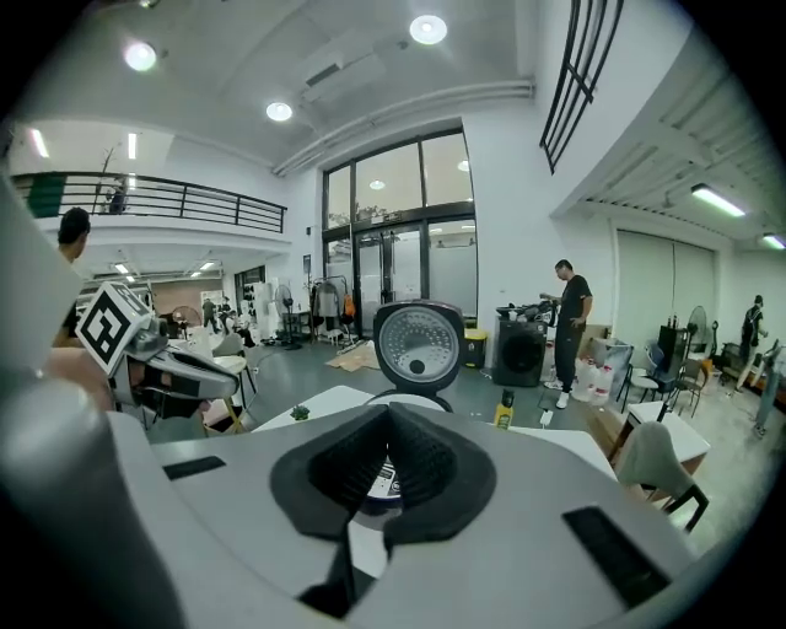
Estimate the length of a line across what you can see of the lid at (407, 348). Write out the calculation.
True span: about 25.7 cm
Endpoints: (375, 348), (463, 348)
Span in pixels = 463 - 375 = 88 px
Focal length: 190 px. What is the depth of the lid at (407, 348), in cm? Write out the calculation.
Depth = focal length * true span / span in pixels = 190 * 25.7 / 88 = 55.5 cm
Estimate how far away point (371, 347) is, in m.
3.81
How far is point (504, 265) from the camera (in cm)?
258.0
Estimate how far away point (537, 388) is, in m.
1.86
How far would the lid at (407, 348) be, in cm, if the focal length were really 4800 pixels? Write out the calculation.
Depth = focal length * true span / span in pixels = 4800 * 25.7 / 88 = 1401.8 cm
